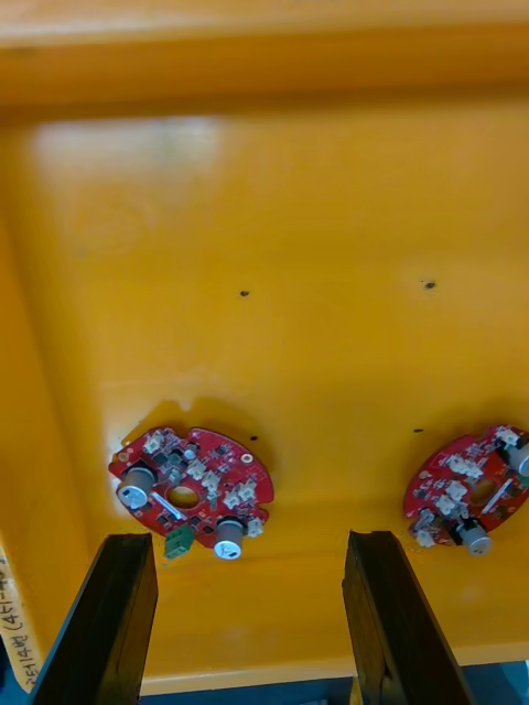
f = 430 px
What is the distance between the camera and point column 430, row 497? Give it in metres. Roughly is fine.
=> Around 0.25 m
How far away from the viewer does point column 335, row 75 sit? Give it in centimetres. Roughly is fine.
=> Around 16 cm
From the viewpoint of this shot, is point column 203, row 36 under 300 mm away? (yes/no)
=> Yes
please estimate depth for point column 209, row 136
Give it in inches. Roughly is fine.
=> Around 7 in
